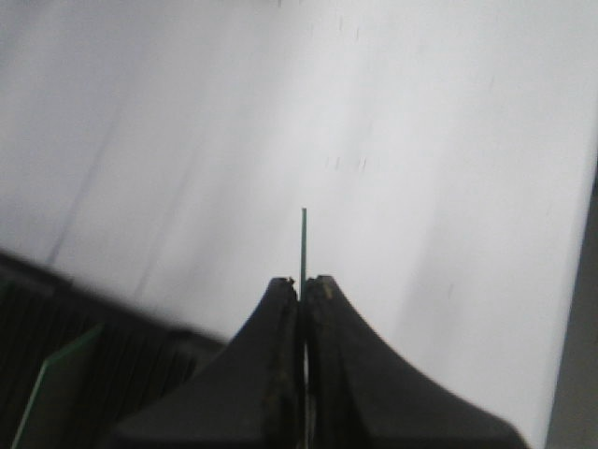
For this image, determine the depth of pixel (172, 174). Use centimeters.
Around 31.3 cm.
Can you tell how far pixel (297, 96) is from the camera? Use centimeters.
Around 31.2 cm.
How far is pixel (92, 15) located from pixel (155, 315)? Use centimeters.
Around 24.4 cm.
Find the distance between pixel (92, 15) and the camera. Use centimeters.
Around 36.5 cm.
